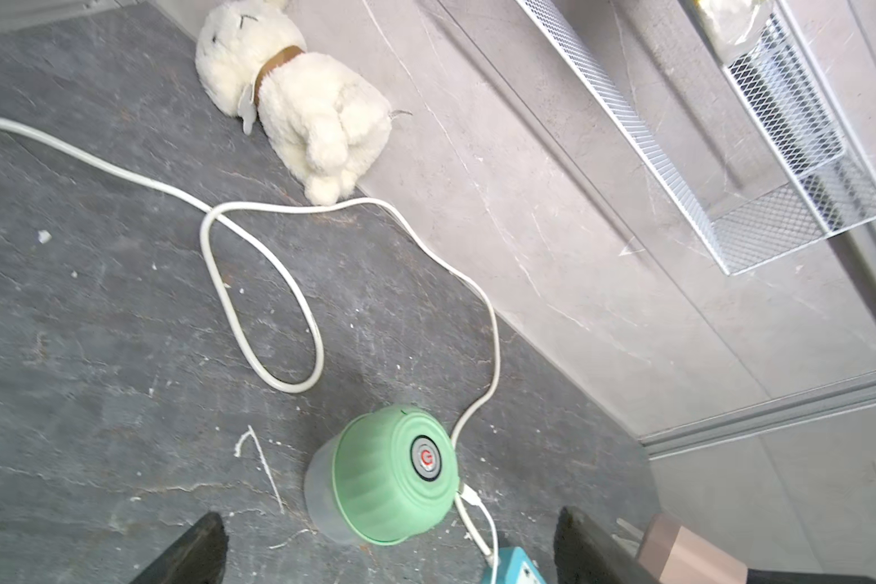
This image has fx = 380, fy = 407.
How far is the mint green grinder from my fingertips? Approximately 16.0 cm
